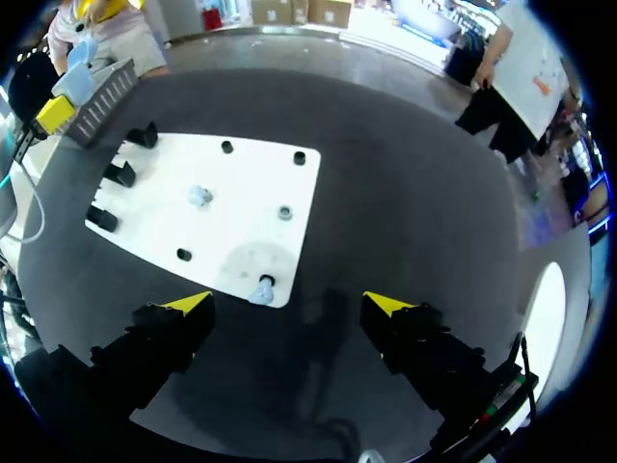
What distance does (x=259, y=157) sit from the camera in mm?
202

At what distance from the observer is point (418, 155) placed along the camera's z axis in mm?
218

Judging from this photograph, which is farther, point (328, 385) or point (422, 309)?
point (328, 385)

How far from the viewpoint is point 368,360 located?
0.487 ft

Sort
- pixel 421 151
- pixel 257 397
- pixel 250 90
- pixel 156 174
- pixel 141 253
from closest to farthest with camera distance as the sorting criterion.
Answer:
pixel 257 397, pixel 141 253, pixel 156 174, pixel 421 151, pixel 250 90

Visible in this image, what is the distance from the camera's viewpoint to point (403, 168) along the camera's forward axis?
8.29 inches

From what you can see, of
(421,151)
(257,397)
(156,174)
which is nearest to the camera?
(257,397)

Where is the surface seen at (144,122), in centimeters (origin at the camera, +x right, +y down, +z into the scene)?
(-25.0, -16.9, 23.3)

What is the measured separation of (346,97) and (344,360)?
320 millimetres

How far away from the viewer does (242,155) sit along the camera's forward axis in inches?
7.99

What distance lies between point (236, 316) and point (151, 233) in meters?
0.123

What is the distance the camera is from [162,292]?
16.2 cm

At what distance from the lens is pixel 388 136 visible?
0.226 meters

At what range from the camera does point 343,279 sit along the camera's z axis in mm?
173

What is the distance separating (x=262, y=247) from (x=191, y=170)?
0.120 m

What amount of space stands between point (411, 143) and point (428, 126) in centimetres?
6.7

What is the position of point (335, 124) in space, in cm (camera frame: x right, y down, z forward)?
(4.7, -12.4, 22.7)

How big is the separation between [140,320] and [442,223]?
267 millimetres

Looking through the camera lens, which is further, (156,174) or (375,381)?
(156,174)

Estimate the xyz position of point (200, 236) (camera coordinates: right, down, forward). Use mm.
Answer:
(-90, 11, 175)

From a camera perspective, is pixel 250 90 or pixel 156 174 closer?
pixel 156 174

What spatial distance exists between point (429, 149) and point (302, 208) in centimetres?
20.1

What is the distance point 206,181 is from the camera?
19.3 centimetres
